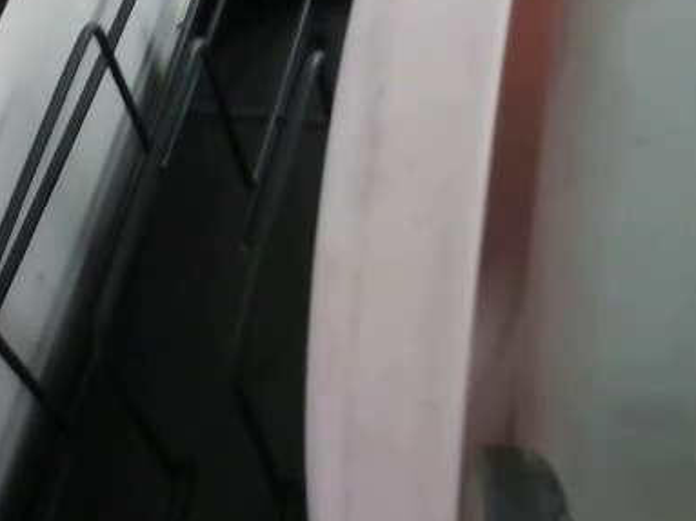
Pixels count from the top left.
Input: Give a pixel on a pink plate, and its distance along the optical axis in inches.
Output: x=418, y=256, 5.0 inches
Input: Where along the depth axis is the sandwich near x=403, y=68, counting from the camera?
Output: No sandwich in view
